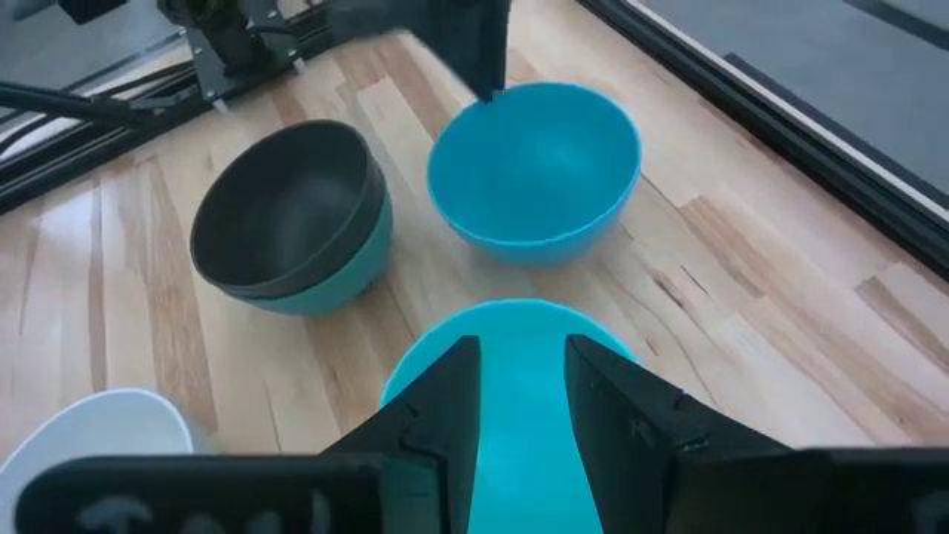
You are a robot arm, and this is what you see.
Question: Out of the blue bowl located at (536, 160) and the teal bowl located at (341, 288), which is farther from where the gripper's fingertips are?
Answer: the blue bowl

Question: If we want the gripper closer to the top black bowl located at (291, 205), do we nudge it right or left?
Answer: left

Question: Ignoring left and right, is the top black bowl located at (291, 205) up or down from the teal bowl located at (341, 288) in the picture?
Answer: up

Question: Would the fingertips overshoot the level of the top black bowl located at (291, 205) were the gripper moved 50 cm forward along its axis? (yes/no)
Answer: yes

